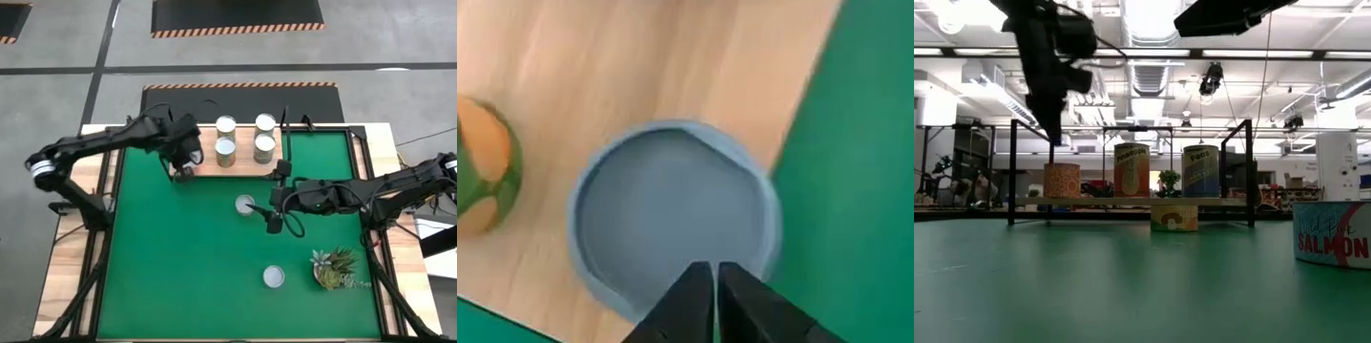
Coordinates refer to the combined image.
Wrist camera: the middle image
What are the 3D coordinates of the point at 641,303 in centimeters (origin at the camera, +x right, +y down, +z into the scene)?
(-1.3, 4.1, 14.3)

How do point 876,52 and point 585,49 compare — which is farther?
point 876,52

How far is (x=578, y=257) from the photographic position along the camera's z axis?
0.143 metres

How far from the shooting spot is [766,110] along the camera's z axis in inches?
7.71

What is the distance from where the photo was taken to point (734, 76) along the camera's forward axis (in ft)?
0.646

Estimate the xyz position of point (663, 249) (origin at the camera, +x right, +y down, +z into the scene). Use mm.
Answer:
(-7, 25, 146)

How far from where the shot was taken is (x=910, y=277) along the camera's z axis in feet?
0.770

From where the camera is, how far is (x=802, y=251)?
239mm

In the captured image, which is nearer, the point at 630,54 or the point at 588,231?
the point at 588,231

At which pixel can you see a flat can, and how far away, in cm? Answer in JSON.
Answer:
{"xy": [675, 219], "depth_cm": 14.6}

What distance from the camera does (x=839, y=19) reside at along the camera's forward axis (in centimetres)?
23.6

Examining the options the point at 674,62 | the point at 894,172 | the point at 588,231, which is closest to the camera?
the point at 588,231

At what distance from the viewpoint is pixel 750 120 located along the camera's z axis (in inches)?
7.73

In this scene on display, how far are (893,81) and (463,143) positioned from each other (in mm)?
197

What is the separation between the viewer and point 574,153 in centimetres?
20.2

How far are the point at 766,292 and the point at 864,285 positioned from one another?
6.75 inches

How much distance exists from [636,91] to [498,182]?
68 millimetres

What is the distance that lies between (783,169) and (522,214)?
0.128 m
